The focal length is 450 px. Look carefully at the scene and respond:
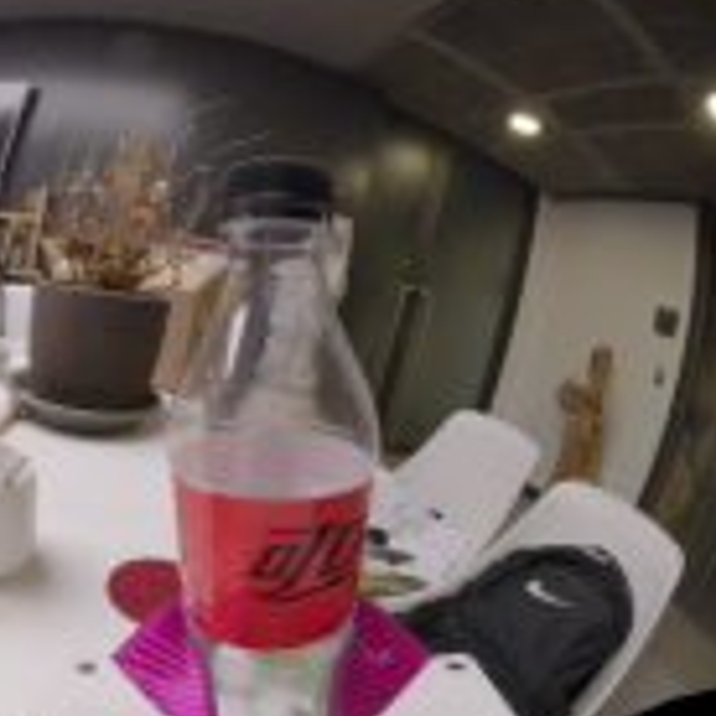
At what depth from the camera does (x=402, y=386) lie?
11.809 feet

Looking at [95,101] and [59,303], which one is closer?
[59,303]

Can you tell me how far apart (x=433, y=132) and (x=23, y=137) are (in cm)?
297.1

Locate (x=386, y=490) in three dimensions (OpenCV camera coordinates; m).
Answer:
(0.094, 0.392, 1.327)

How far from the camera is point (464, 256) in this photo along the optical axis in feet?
11.97

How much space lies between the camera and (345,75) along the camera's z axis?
282.5 centimetres

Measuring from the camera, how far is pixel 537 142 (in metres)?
2.99

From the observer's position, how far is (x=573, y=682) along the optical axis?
1.548 ft

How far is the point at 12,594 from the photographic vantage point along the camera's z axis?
0.22 metres

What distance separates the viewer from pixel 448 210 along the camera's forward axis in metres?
3.50

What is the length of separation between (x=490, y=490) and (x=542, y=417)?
2760 millimetres

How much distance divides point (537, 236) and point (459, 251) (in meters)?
1.02

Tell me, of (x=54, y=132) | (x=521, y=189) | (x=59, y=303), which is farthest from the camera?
(x=521, y=189)

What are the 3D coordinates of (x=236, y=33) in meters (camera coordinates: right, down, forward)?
(-0.673, -2.257, 2.402)

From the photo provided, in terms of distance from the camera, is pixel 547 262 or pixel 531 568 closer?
pixel 531 568

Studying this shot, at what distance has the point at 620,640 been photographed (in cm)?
52.1

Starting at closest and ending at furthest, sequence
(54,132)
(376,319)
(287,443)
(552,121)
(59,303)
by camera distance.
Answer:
(287,443), (59,303), (54,132), (552,121), (376,319)

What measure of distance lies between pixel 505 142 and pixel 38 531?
3791 millimetres

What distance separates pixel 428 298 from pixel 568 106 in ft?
6.22

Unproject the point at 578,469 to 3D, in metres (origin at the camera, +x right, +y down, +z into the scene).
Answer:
(1.561, 0.700, 2.804)

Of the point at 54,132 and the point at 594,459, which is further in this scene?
the point at 594,459

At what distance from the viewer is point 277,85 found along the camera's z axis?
2.64m

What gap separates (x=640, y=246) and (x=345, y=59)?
2577mm
